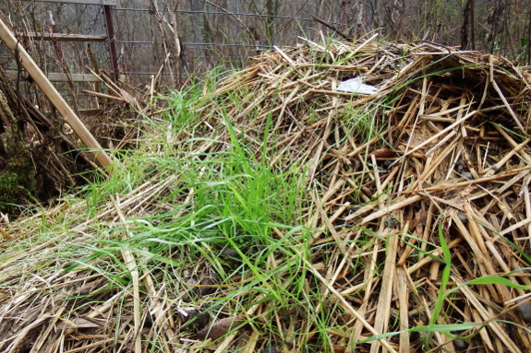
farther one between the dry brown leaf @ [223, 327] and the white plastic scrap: The white plastic scrap.
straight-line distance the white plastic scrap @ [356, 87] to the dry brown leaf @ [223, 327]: 47 centimetres.
